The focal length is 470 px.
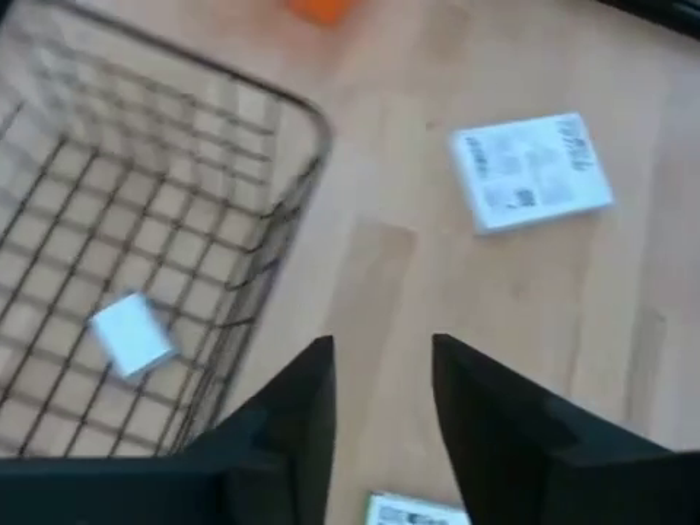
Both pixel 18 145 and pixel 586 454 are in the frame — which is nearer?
pixel 586 454

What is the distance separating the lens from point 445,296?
13.61 inches

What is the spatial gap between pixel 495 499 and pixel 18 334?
313 mm

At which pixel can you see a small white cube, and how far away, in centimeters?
(134, 334), 28.8 centimeters

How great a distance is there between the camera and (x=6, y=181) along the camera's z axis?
0.31 meters

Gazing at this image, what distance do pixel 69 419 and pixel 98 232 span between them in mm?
120

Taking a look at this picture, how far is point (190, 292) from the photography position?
1.028 ft

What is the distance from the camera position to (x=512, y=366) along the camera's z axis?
1.118ft

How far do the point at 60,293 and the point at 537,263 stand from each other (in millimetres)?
337

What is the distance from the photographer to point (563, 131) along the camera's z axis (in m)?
0.38

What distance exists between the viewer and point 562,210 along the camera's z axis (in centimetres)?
36.3

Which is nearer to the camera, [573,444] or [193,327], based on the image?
[573,444]

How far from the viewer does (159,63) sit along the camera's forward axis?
1.155 ft

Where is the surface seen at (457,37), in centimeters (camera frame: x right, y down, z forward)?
(9.1, -19.2, 40.5)

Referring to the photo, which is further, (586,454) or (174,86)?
(174,86)

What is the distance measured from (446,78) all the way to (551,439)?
1.244 ft

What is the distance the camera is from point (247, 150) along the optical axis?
34.8 centimetres

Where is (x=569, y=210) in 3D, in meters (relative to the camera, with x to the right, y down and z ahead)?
(0.167, -0.039, 0.365)
